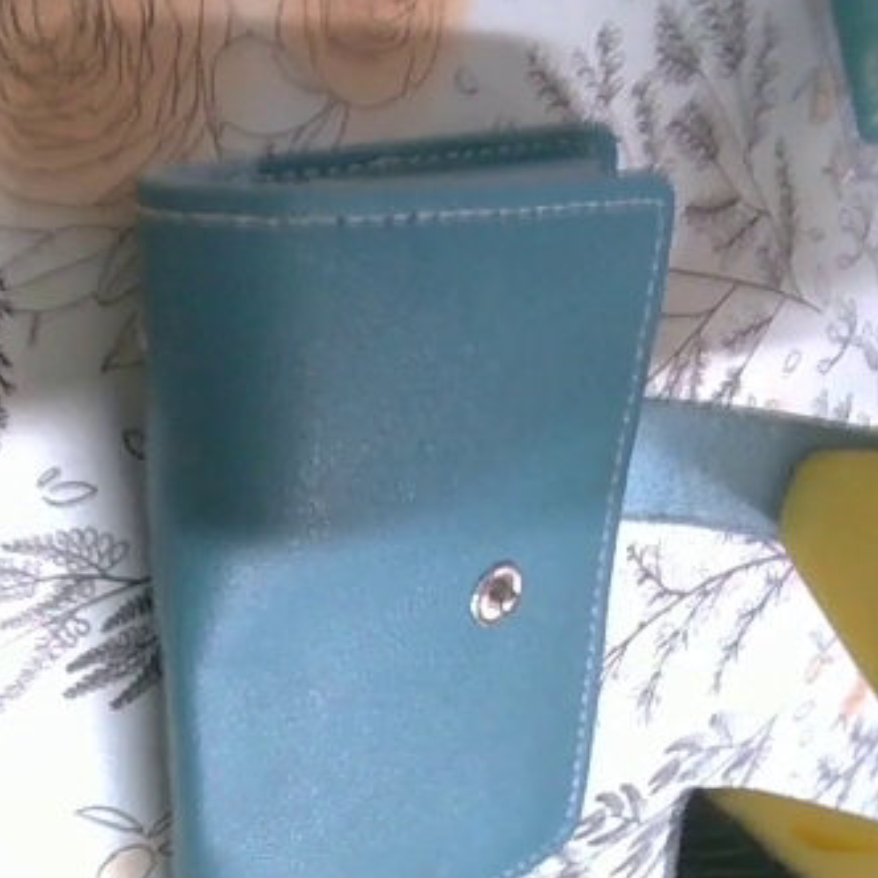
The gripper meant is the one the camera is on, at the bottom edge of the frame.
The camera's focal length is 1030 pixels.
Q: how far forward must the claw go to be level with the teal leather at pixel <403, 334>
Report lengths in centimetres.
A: Still 3.5 centimetres.
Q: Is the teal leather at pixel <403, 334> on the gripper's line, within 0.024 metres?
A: no
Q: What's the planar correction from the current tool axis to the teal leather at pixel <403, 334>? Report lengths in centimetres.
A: Move 0.9 centimetres right and 3.6 centimetres up.
